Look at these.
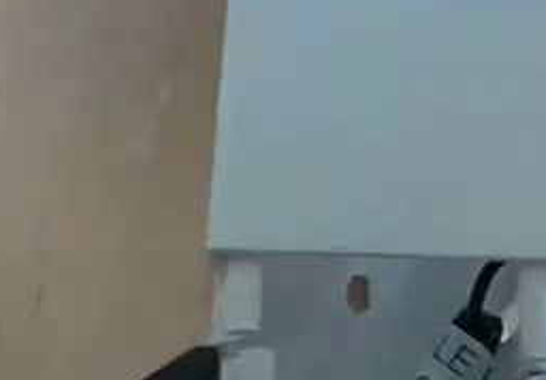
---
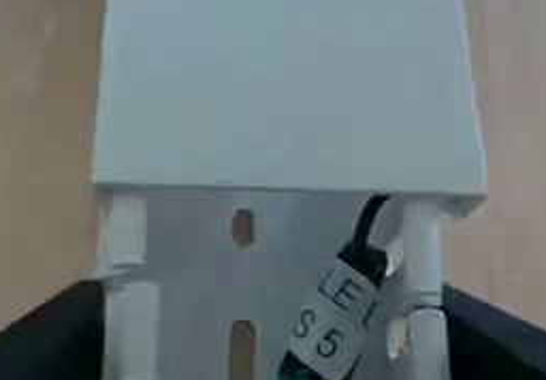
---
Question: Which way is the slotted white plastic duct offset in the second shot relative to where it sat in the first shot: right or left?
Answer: left

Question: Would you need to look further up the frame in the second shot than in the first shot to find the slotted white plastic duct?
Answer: yes

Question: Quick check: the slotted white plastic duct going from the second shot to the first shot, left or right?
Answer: right

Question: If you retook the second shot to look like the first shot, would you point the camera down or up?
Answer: up

